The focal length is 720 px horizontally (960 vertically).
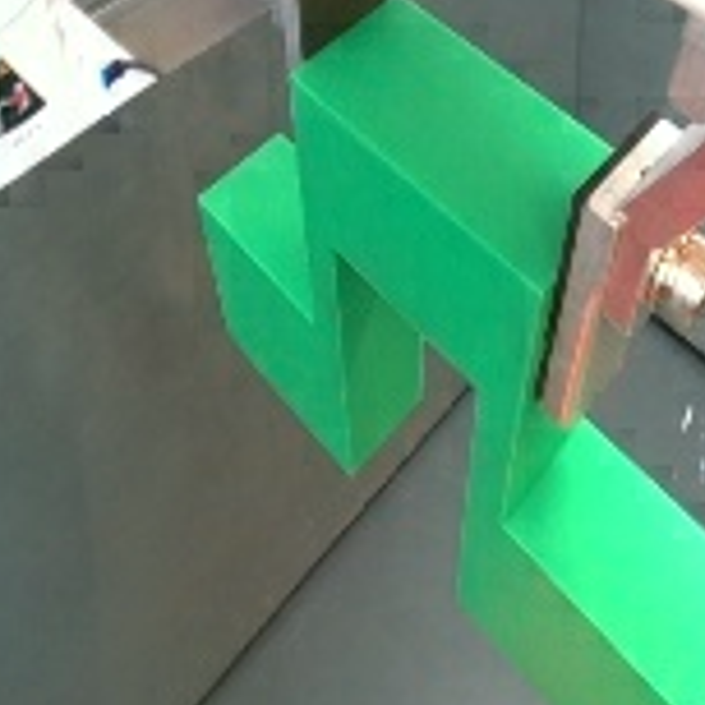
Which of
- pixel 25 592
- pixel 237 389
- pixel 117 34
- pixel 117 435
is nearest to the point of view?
pixel 25 592

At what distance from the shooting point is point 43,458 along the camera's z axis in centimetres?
33.2

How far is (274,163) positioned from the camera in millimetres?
235

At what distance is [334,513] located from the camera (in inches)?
16.15

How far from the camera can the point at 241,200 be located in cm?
22.8

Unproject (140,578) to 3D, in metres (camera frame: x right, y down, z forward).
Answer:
(-0.102, 0.083, 0.354)

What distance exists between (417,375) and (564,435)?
6.6cm

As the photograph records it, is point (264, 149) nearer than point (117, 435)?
Yes

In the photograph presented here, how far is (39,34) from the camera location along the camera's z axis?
436 mm

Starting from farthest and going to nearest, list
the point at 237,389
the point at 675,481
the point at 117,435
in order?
1. the point at 675,481
2. the point at 237,389
3. the point at 117,435

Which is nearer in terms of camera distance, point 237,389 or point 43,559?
point 43,559

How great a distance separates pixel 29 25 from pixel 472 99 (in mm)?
361

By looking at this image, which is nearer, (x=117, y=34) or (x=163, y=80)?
(x=163, y=80)

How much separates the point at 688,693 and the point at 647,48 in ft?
1.35

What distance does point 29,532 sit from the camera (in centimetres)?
32.9

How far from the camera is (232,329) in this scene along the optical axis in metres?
0.26

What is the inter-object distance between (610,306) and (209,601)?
297 mm

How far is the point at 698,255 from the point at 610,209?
0.01 m

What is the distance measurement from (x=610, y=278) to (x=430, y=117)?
0.162ft

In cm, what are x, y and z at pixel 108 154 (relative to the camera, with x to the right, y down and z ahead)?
(-11.3, -6.9, 34.6)

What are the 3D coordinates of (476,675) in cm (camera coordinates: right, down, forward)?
(6.7, 13.0, 37.8)

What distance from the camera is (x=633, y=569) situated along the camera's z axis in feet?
0.53

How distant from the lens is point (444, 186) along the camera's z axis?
0.451ft
